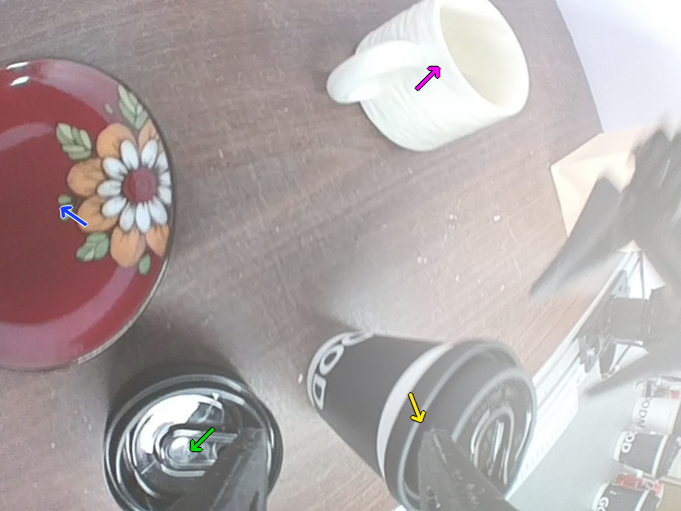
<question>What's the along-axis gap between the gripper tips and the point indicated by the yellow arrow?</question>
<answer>about 3.3 centimeters</answer>
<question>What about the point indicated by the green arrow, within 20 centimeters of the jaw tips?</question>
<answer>yes</answer>
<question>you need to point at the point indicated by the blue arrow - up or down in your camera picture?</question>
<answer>up</answer>
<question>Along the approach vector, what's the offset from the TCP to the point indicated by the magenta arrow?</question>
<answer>about 15.1 centimeters</answer>
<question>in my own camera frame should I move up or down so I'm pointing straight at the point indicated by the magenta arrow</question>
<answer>up</answer>
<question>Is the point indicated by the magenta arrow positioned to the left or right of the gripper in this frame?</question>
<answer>right</answer>
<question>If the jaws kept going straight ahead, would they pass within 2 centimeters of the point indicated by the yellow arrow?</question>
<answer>no</answer>
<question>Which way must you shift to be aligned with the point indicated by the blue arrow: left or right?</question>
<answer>left</answer>
